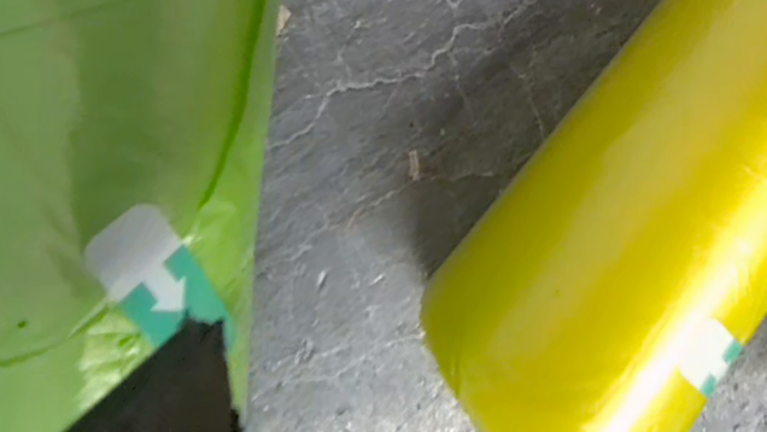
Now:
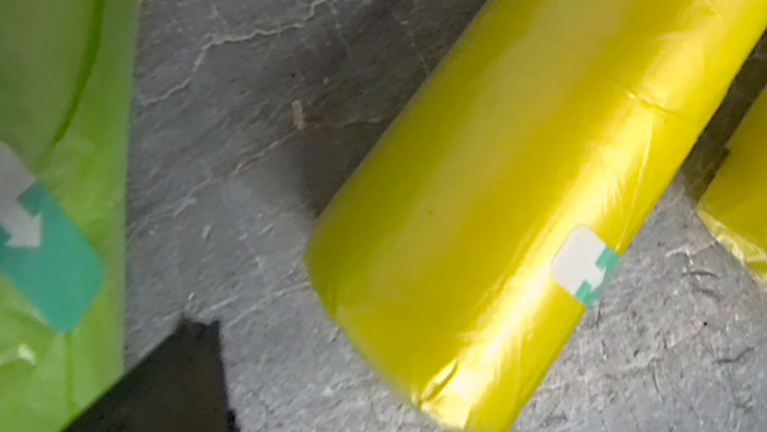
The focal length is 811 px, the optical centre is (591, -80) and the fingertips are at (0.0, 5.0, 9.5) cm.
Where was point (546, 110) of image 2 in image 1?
[671, 189]
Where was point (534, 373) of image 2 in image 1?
out of view
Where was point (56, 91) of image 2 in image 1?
[203, 154]
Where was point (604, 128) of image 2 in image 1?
[734, 215]
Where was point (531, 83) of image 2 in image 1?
[661, 162]
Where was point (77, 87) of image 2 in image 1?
[222, 150]
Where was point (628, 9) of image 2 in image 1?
[761, 87]
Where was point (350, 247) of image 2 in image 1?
[469, 319]
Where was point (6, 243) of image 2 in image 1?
[152, 307]
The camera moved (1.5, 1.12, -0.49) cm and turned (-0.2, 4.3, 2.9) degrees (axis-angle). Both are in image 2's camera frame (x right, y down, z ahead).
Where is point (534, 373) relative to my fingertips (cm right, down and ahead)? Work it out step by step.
Same point in image 1: out of view, so can't triangulate
Depth ~ 14.5 cm
Right of the camera ~ -1.0 cm
Down from the camera ~ 7.6 cm
From the fingertips = (right, down, depth) - fingertips = (-1.0, 7.6, 14.5) - (0.0, 5.0, 9.5) = (-1.0, 2.6, 5.0) cm
Between the fingers? no
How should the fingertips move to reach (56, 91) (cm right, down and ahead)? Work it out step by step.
Same point in image 1: (203, 154)
Lens distortion: small
Without the rotation = (203, 154) rotated by (0.2, -4.3, -2.9) degrees = (139, 182)
Disparity in y = 182 - 91 = 91 px
Pixels from centre = 182 - (-80) = 262 px
Depth = (focal length * move down - pixels from centre * move ahead) / disparity = (811 * 1.12 - 262 * (-0.49)) / 91 = (908.32 - (-128.38)) / 91 = 1036.7 / 91 = 11.4 cm
Right of the camera = (x - centre x) * depth / focal length = (56 - 591) * 11.4 / 811 = -7.5 cm
Down from the camera = (y - centre y) * depth / focal length = (91 - (-80)) * 11.4 / 811 = 2.4 cm
From the fingertips = (right, down, depth) - fingertips = (-7.5, 2.4, 11.4) - (0.0, 5.0, 9.5) = (-7.5, -2.6, 1.9) cm
Between the fingers? no
